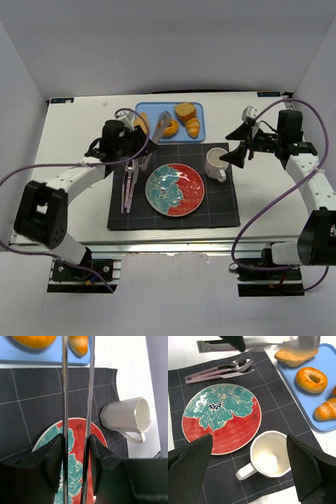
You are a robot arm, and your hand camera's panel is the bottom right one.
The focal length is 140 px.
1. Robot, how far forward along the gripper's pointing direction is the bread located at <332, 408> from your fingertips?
7.1 inches
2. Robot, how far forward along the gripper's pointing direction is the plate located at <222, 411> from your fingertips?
7.7 inches
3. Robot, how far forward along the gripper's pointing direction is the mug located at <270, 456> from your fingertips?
2.5 inches
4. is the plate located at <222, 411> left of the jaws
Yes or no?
yes
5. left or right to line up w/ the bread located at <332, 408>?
right
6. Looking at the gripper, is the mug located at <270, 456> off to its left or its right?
right
